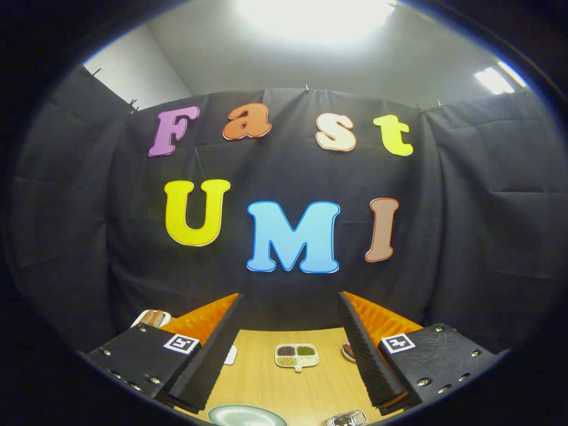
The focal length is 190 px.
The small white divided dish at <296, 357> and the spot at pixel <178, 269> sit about 0.59 metres from each other.
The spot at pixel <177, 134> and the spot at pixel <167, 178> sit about 0.23 metres from each other.
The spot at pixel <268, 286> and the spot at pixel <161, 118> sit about 0.99 metres from each other.
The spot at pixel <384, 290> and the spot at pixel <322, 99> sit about 1.02 metres from each other.
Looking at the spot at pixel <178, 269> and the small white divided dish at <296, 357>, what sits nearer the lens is the small white divided dish at <296, 357>.
